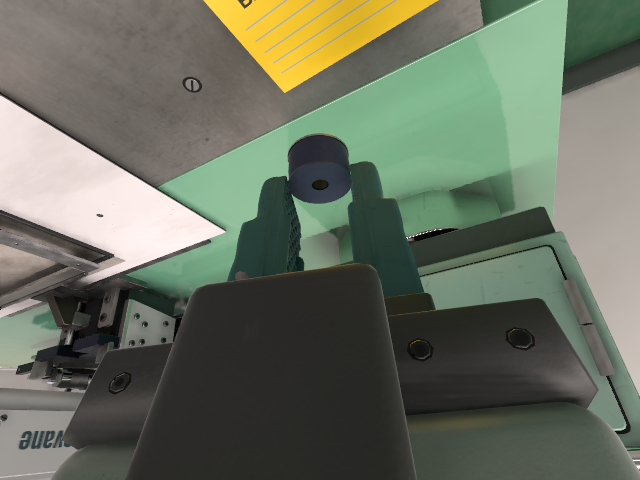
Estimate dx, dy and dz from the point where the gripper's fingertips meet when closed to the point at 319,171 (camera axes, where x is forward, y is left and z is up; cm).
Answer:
(-1.4, 0.2, 0.9)

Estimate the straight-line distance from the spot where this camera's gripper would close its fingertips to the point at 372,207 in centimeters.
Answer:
4.2

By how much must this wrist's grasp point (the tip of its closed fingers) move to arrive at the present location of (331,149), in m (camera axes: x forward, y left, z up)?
(-0.013, -0.003, 0.018)

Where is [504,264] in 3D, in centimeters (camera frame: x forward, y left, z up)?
(28.8, -14.8, -2.0)

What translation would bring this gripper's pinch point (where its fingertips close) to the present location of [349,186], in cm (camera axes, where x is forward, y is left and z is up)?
(-0.4, -1.1, 0.4)

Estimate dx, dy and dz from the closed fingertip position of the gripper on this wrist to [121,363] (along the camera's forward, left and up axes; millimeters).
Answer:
(-79, 45, -46)

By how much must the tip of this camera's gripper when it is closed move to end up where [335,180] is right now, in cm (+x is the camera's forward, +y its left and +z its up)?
(-0.8, -0.5, 0.6)

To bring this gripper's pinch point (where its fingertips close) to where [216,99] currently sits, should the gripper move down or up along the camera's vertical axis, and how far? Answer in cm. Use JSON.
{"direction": "up", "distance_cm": 7.8}

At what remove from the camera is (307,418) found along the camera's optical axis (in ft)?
0.13

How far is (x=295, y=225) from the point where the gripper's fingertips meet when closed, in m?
0.02

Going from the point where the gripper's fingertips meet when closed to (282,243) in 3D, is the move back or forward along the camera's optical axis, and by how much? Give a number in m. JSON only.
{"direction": "back", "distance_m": 0.041}

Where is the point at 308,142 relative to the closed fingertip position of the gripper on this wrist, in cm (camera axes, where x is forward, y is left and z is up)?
(-1.1, 0.6, 2.1)

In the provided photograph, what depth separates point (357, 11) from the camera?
200mm

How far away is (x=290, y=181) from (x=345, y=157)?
0.081ft

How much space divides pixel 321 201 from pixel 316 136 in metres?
0.03

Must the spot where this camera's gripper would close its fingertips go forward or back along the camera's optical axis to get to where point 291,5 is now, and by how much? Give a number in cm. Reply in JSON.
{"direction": "forward", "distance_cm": 3.8}

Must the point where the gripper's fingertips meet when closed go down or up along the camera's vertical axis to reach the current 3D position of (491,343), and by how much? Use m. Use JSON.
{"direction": "down", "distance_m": 0.038}

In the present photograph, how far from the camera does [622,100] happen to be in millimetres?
1069

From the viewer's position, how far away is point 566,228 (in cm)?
100.4

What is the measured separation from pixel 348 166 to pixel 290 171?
0.02 m
